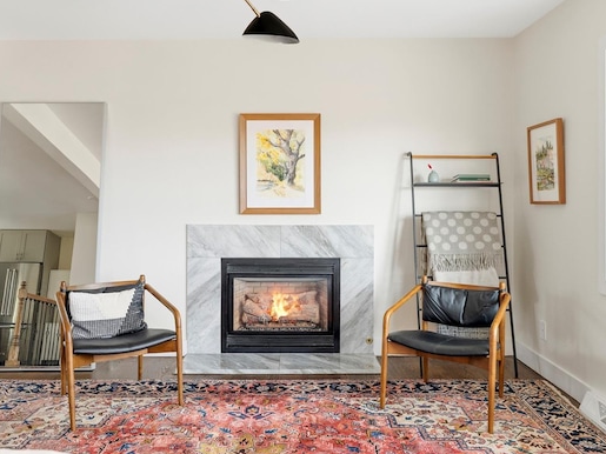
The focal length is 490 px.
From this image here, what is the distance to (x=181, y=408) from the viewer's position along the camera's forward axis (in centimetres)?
305

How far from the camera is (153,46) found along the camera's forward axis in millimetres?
4050

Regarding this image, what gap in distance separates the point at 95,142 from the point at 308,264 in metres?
2.02

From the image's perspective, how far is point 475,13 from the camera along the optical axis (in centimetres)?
352

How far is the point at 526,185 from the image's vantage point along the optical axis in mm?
3893

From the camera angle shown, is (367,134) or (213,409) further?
(367,134)

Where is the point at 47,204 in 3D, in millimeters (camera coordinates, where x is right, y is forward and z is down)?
(-2057, 3953, -185)

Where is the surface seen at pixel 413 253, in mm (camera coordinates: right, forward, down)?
(922, 4128, 220)

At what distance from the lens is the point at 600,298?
296 cm

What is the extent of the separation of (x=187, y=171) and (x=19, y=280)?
1595 millimetres

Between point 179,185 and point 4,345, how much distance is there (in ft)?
6.07

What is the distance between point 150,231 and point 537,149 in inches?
122

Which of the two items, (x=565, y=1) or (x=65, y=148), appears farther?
(x=65, y=148)

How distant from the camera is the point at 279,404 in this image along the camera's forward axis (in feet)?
10.2

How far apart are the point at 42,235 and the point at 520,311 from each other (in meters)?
3.91

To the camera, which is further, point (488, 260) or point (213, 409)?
point (488, 260)

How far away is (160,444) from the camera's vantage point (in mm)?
2587

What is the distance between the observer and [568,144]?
10.7 feet

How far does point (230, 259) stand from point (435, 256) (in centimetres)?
166

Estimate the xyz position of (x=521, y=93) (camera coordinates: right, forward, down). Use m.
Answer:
(1.75, 3.96, -1.07)

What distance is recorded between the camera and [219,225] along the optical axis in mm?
4088
